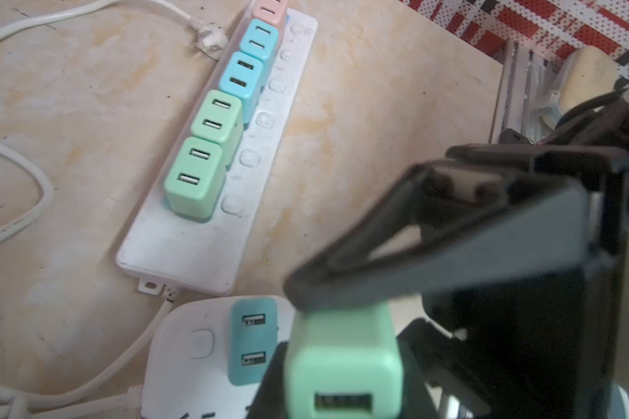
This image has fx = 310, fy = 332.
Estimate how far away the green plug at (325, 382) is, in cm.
6.7
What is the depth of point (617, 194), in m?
0.091
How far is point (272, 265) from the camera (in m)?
0.260
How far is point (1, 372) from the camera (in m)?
0.188
